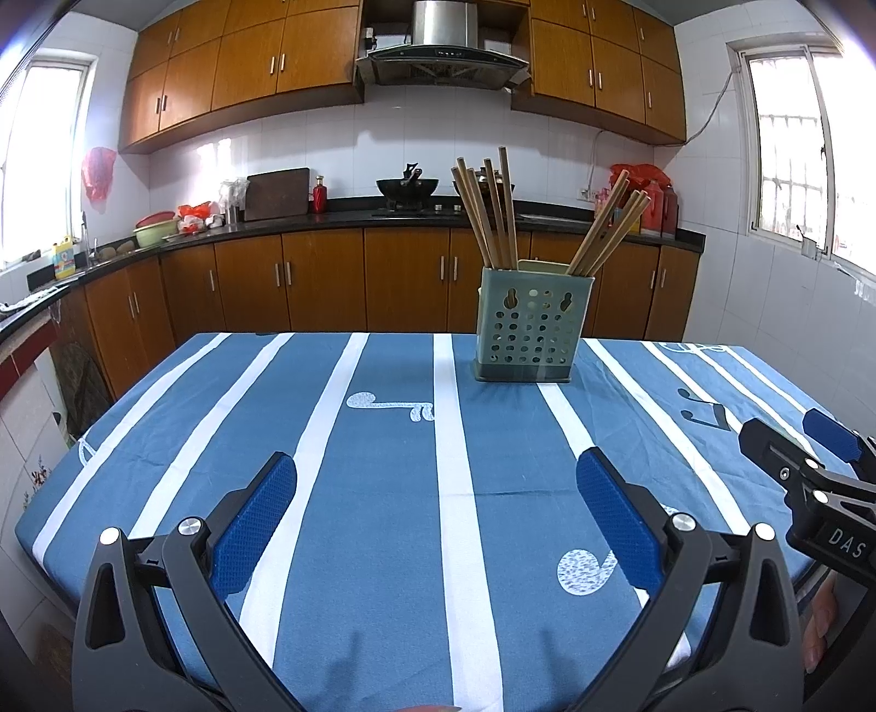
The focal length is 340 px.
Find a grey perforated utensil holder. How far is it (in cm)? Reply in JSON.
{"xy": [534, 307], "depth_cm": 37.9}
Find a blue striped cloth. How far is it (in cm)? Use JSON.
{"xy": [436, 562], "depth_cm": 19.9}
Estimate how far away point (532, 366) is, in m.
0.417
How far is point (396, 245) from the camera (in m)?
1.425
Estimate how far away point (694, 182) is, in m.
1.453
